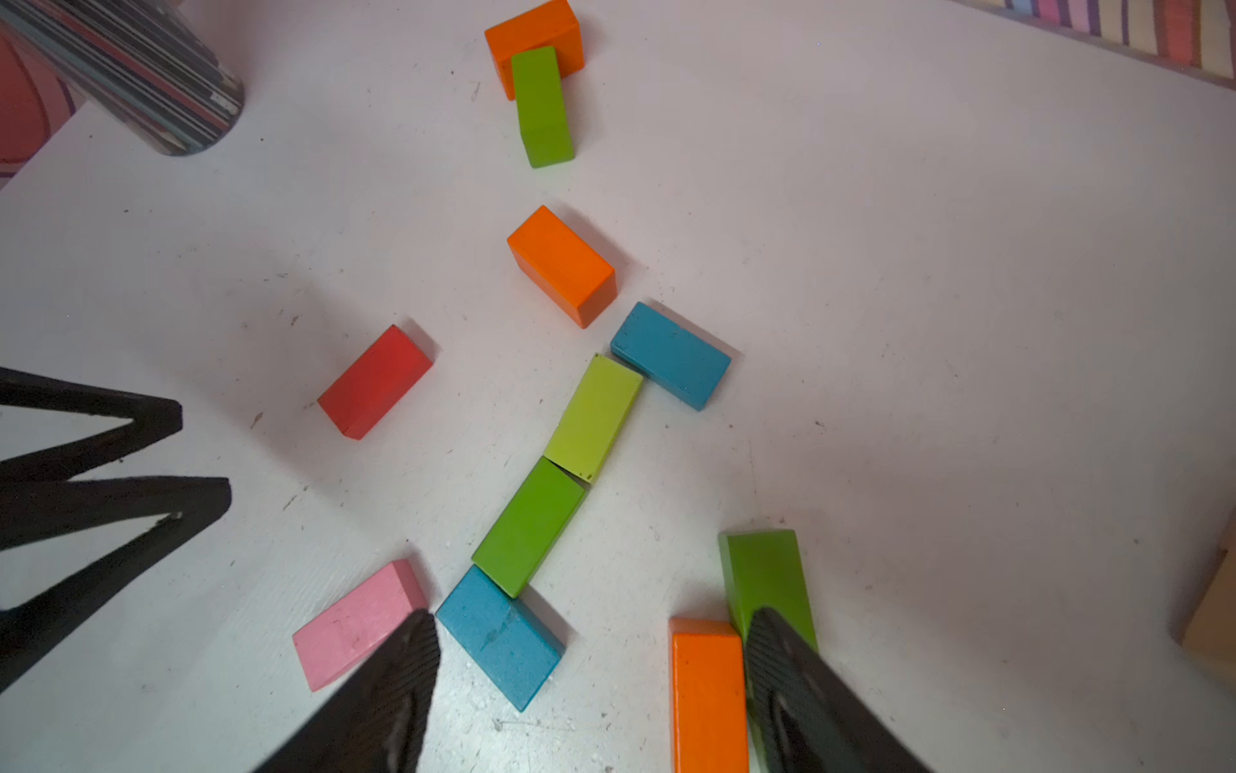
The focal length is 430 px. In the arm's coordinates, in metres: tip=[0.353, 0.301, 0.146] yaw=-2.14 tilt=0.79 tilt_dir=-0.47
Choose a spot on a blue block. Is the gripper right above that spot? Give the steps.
Blue block: at (491, 623)
Going straight down, the gripper lands at: (624, 580)
Gap right in the picture ≈ -0.063 m
Gap up in the picture ≈ -0.018 m
Picture right, in the arm's axes = (cos(yaw), sin(yaw)) = (cos(-2.14), sin(-2.14)) = (-0.539, -0.842)
Picture up, in the arm's axes = (-sin(yaw), cos(yaw)) = (0.842, -0.539)
Move = gap right × picture right + gap up × picture up = -0.063 × (-0.539, -0.842) + (-0.018) × (0.842, -0.539) = (0.019, 0.063) m
New position = tip + move = (0.353, 0.301) + (0.019, 0.063) = (0.372, 0.364) m
Distance to move = √(0.019² + 0.063²) = 0.066 m
Lined up (within 0.02 m)? 0.066 ≥ 0.02, so no
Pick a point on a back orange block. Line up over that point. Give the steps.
Back orange block: at (705, 645)
Going straight down, the gripper lands at: (624, 580)
Gap right in the picture ≈ 0.036 m
Gap up in the picture ≈ -0.021 m
Picture right, in the arm's axes = (cos(yaw), sin(yaw)) = (cos(-2.14), sin(-2.14)) = (-0.539, -0.842)
Picture up, in the arm's axes = (-sin(yaw), cos(yaw)) = (0.842, -0.539)
Move = gap right × picture right + gap up × picture up = 0.036 × (-0.539, -0.842) + (-0.021) × (0.842, -0.539) = (-0.037, -0.019) m
New position = tip + move = (0.353, 0.301) + (-0.037, -0.019) = (0.316, 0.282) m
Distance to move = √((-0.037)² + (-0.019)²) = 0.042 m
Lined up before moving (within 0.02 m)? 0.042 ≥ 0.02, so no
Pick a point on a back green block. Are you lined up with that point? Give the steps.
Back green block: at (534, 66)
Going straight down, the gripper lands at: (624, 580)
Gap right in the picture ≈ -0.053 m
Gap up in the picture ≈ 0.285 m
Picture right, in the arm's axes = (cos(yaw), sin(yaw)) = (cos(-2.14), sin(-2.14)) = (-0.539, -0.842)
Picture up, in the arm's axes = (-sin(yaw), cos(yaw)) = (0.842, -0.539)
Move = gap right × picture right + gap up × picture up = -0.053 × (-0.539, -0.842) + 0.285 × (0.842, -0.539) = (0.269, -0.109) m
New position = tip + move = (0.353, 0.301) + (0.269, -0.109) = (0.622, 0.192) m
Distance to move = √(0.269² + (-0.109)²) = 0.290 m
Lined up (within 0.02 m)? 0.290 ≥ 0.02, so no
